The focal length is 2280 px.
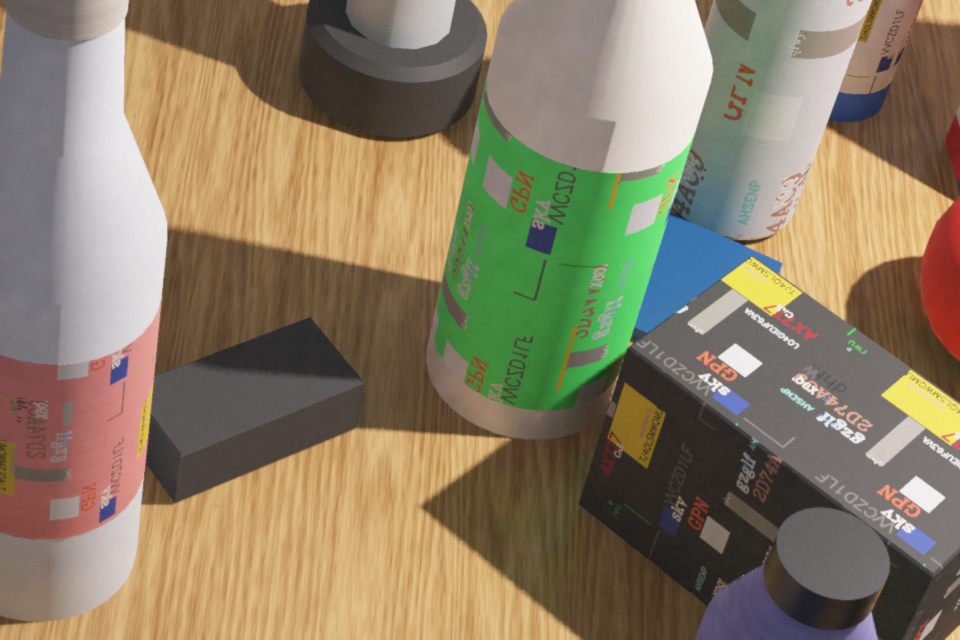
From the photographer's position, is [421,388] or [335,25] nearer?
[421,388]

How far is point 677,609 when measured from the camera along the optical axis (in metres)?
0.734

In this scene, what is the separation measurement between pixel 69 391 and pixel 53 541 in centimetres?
6.5

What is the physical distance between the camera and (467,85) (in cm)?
86.7

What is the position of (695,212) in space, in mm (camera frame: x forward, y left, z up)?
(854, -81, 40)

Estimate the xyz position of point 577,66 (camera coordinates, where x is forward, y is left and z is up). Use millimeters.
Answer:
(669, -29, 74)

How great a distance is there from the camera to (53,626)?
2.261 feet

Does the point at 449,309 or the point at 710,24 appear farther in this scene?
the point at 710,24

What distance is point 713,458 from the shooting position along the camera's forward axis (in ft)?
2.297

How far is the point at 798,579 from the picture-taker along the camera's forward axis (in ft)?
1.894

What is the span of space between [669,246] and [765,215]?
0.127ft

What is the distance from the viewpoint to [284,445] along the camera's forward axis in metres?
0.745

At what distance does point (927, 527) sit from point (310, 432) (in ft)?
0.670

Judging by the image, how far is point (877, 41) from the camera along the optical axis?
35.23 inches

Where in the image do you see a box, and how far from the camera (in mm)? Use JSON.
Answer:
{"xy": [249, 408], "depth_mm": 731}

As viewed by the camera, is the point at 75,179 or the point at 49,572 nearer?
the point at 75,179

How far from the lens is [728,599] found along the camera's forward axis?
1.997ft

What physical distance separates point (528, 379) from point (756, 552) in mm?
99
